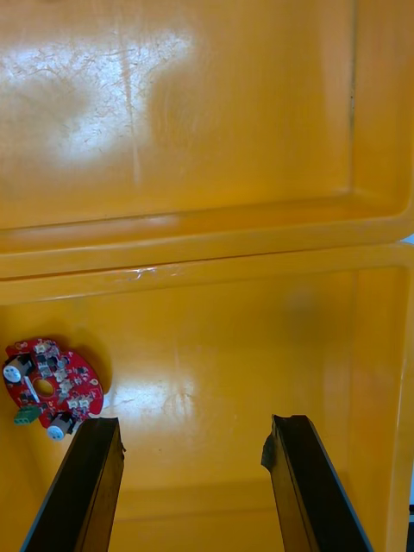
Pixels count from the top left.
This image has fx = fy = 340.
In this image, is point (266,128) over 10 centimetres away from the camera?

yes

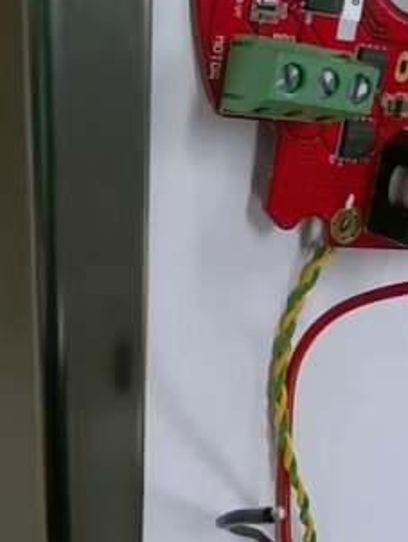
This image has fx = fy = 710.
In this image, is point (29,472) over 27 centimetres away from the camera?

no

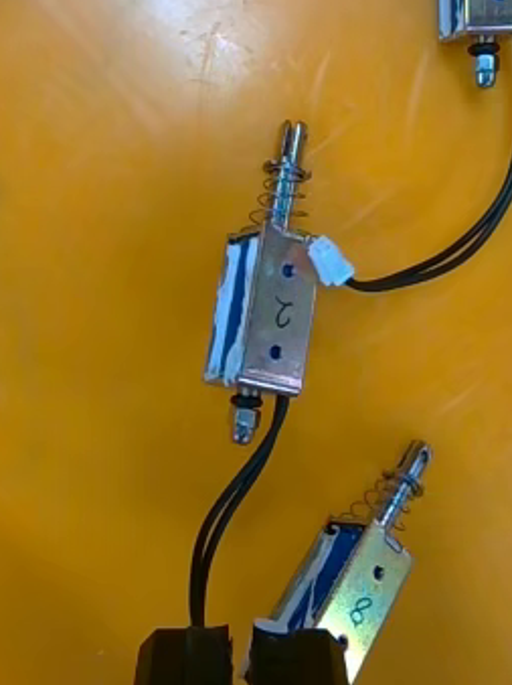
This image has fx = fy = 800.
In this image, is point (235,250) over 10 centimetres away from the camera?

yes

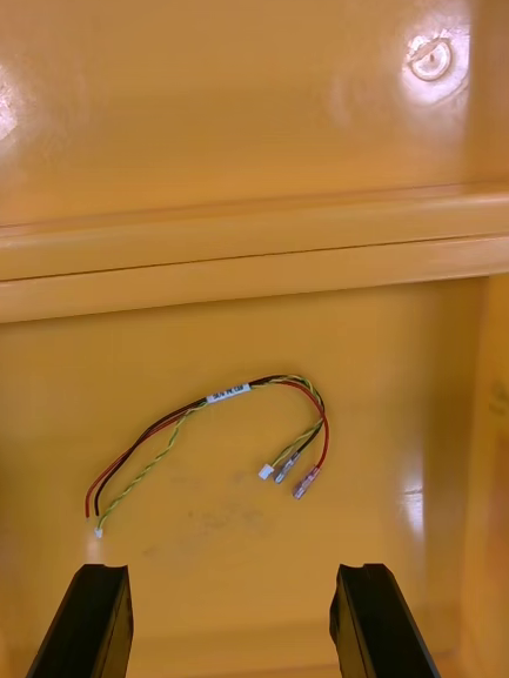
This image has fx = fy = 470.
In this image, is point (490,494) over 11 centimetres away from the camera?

yes

